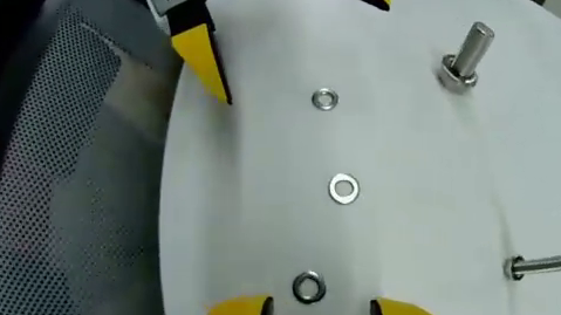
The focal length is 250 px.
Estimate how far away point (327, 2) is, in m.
0.22
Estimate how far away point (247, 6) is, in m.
0.22
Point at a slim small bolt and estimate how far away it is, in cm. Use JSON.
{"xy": [517, 268], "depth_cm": 12.3}
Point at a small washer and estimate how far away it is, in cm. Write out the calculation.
Location: (308, 275)
Opposite edges: (292, 293), (324, 282)
Apparent span = sqrt((324 - 292)**2 + (293 - 282)**2) = 34 px
True span ~ 1.9 cm
Depth = focal length * true span / apparent span = 250 * 1.9 / 34 = 14.0 cm
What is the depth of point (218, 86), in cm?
11.6
